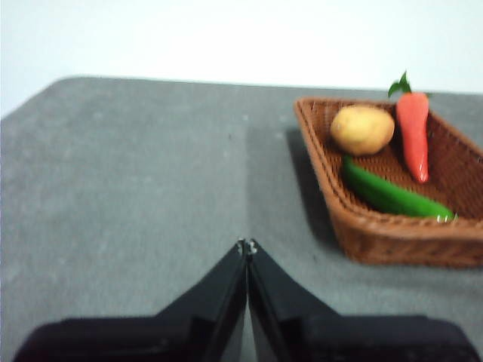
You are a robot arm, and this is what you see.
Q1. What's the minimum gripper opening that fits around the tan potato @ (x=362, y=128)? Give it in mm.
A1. 79 millimetres

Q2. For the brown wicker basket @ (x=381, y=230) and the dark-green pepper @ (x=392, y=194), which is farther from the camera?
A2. the dark-green pepper

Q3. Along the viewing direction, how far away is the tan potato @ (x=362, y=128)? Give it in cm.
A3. 42.1 centimetres

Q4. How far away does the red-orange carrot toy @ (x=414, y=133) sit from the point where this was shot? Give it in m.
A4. 0.433 metres

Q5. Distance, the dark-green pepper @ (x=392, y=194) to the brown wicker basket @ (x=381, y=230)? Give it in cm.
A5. 9.9 centimetres

